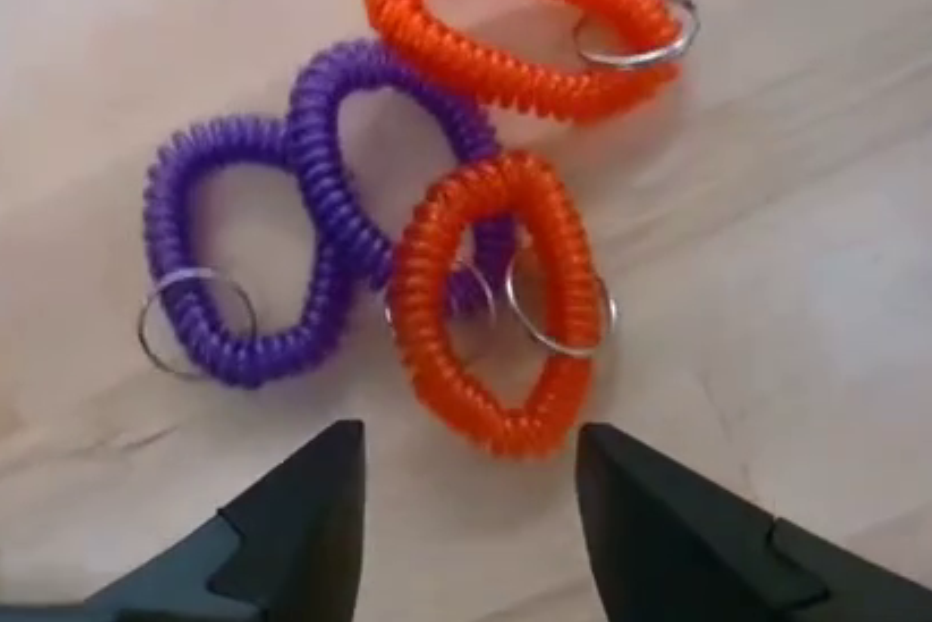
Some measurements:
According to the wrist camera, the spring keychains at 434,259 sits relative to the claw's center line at 21mm up.
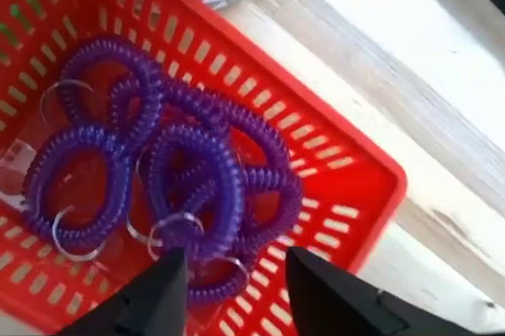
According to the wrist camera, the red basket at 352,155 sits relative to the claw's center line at 22mm up.
